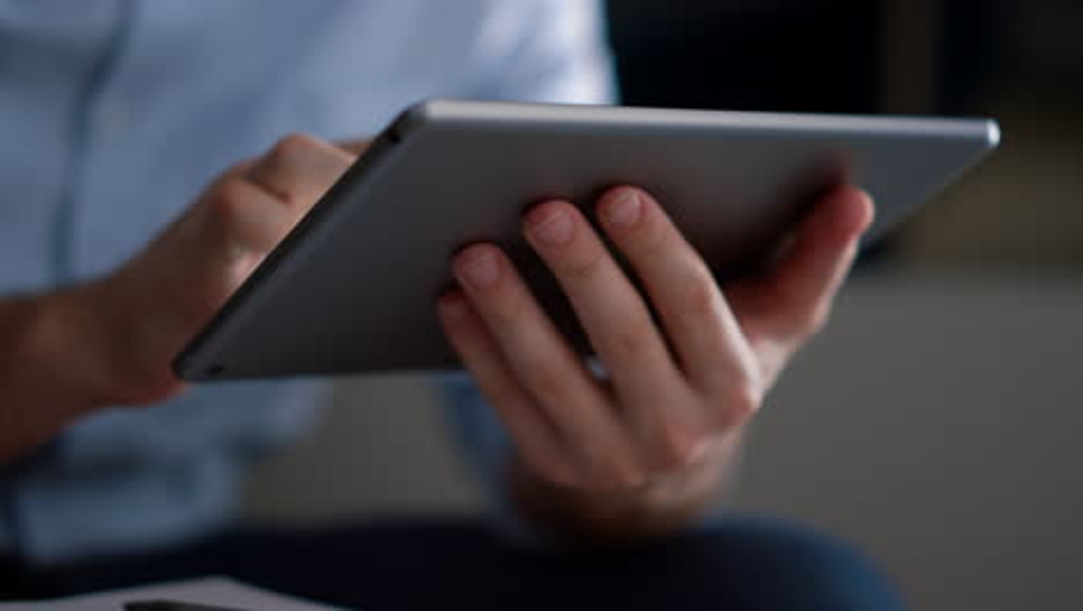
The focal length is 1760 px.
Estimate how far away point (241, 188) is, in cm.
53.9
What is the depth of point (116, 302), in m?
0.58
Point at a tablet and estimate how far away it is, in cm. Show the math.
Location: (528, 163)
Edge pixels: (174, 364), (986, 121)
Size in the image = √((986 - 174)² + (364 - 121)²) = 848 px
Physical size ≈ 24.5 cm
Depth = focal length · physical size / size in the image = 1760 · 24.5 / 848 = 50.8 cm
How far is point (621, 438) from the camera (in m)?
0.60
